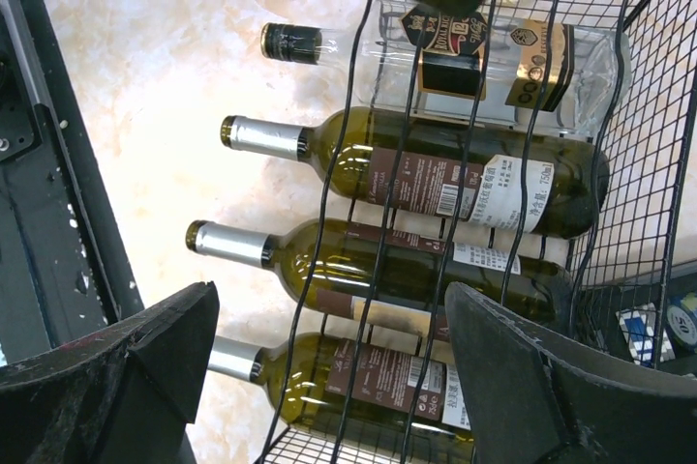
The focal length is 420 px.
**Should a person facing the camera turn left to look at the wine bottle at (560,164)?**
yes

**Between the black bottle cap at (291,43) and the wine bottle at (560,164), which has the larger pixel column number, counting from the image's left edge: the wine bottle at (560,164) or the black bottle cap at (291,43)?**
the wine bottle

